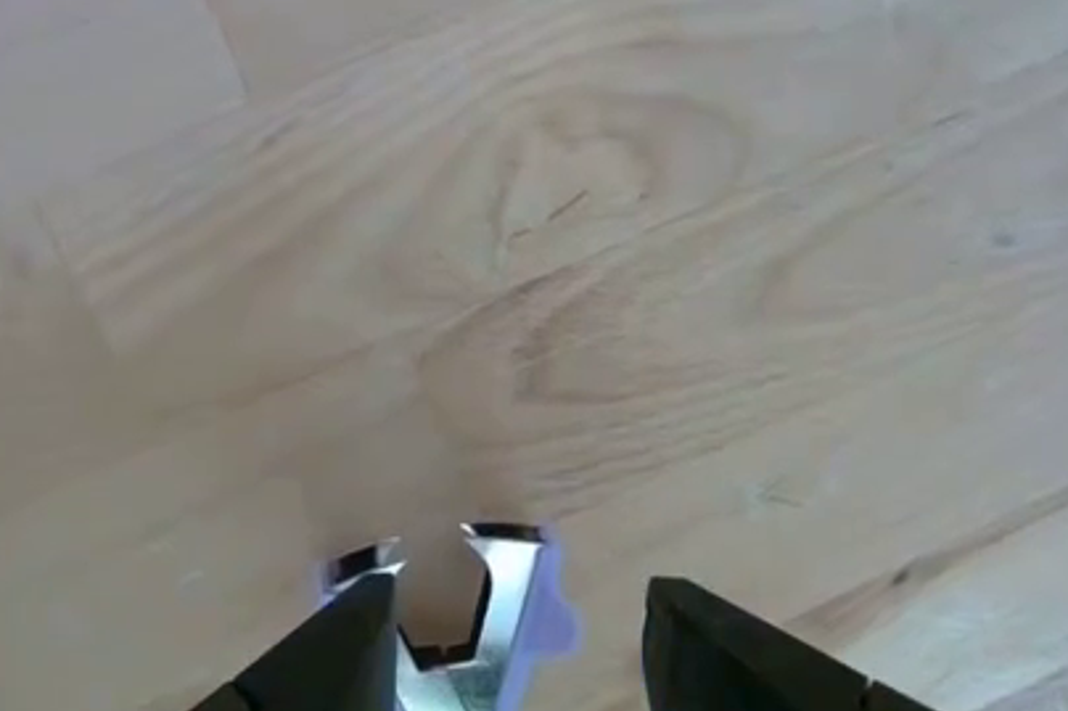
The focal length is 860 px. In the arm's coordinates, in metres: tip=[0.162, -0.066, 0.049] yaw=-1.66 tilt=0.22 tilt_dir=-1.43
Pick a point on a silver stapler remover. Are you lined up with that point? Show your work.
Silver stapler remover: pixel (469, 654)
Where the gripper would land: (421, 458)
Gap right in the image: about 0.006 m
Gap up in the image: about -0.035 m
Image right, in the arm's axes = (cos(yaw), sin(yaw)) = (cos(-1.66), sin(-1.66)) = (-0.089, -0.996)
Image up, in the arm's axes = (-sin(yaw), cos(yaw)) = (0.996, -0.089)
Move = gap right * image right + gap up * image up = 0.006 * (-0.089, -0.996) + (-0.035) * (0.996, -0.089) = (-0.035, -0.003) m
New position = tip + move = (0.162, -0.066) + (-0.035, -0.003) = (0.127, -0.069) m
Length of the move = sqrt((-0.035)^2 + (-0.003)^2) = 0.035 m
Lined up (within 0.02 m)? 0.035 >= 0.02, so no
